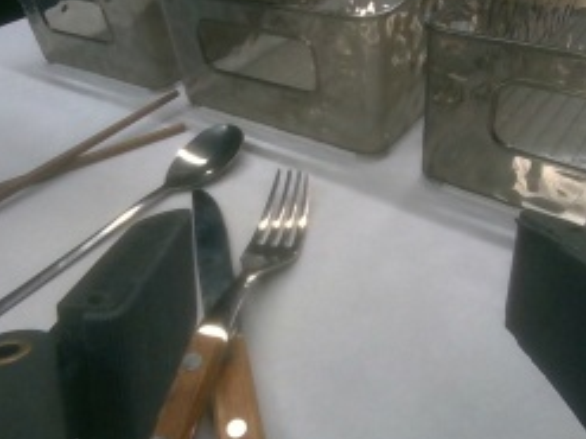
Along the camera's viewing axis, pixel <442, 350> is 18.3 centimeters out.
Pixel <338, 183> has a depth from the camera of 26.3 centimeters.
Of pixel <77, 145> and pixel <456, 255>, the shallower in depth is pixel <456, 255>.
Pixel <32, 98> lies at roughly 38.3 centimeters from the camera.
